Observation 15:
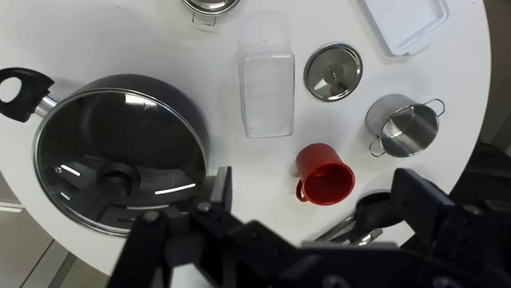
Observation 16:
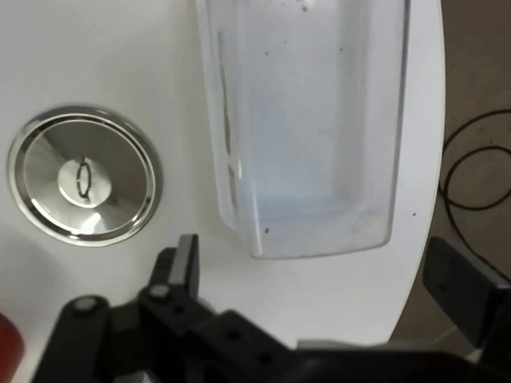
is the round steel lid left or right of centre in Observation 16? left
